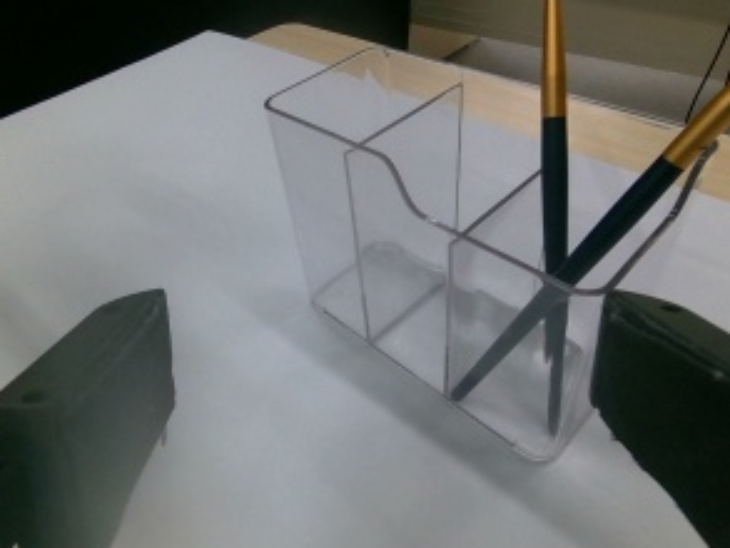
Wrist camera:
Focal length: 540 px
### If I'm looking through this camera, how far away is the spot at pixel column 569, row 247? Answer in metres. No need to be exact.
0.20

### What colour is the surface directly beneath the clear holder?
The surface beneath the holder is white.

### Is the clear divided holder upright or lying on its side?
Standing upright

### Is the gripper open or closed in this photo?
It is open

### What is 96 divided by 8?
12

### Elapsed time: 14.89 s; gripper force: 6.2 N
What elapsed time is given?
The elapsed time is 14.89 s.

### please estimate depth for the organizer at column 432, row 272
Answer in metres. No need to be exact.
0.17

